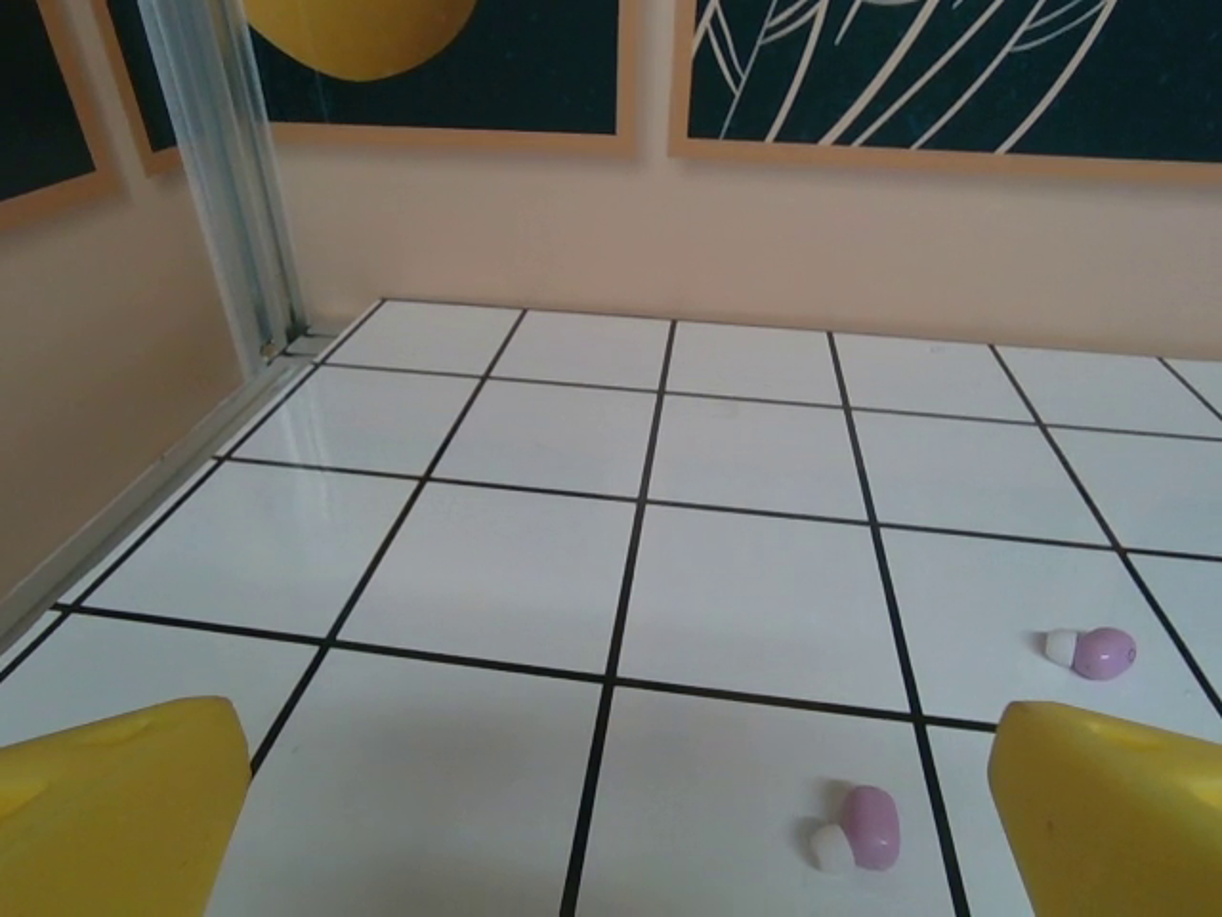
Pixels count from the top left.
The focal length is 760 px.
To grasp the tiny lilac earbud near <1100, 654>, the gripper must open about 0.016 metres.
